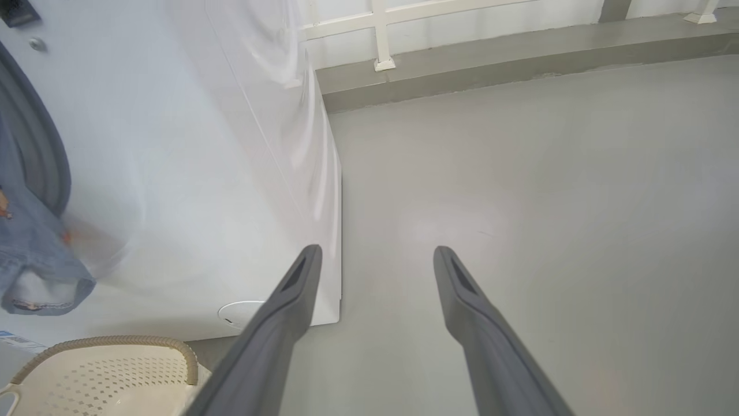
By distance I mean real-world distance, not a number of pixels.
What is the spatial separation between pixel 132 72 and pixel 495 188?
0.612m

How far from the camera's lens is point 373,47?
0.909 metres

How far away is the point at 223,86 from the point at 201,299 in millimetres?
271

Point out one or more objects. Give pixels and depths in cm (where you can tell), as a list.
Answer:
- hanging cloth [34,254]
- machine [202,174]: 21.2 cm
- white railing [380,22]: 81.0 cm

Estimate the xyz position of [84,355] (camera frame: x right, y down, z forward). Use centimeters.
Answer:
(-36.9, 19.6, 34.6)

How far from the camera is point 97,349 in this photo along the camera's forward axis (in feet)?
1.106

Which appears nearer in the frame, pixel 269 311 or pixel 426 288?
pixel 269 311

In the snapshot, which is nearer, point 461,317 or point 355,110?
point 461,317

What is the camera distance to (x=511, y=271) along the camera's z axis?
18.00 inches

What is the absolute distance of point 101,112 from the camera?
0.188 m

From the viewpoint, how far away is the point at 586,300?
401 mm

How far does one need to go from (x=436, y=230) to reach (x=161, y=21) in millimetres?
496

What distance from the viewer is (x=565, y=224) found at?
19.82 inches

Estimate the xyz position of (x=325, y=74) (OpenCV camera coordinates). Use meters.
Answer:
(-0.138, -0.444, 0.941)

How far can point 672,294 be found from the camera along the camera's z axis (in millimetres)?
378

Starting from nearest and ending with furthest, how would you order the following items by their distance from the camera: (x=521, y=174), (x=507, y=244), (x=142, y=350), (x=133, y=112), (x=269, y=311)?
(x=269, y=311), (x=133, y=112), (x=142, y=350), (x=507, y=244), (x=521, y=174)

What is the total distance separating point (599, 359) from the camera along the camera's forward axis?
13.58 inches

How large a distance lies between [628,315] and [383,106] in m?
0.783
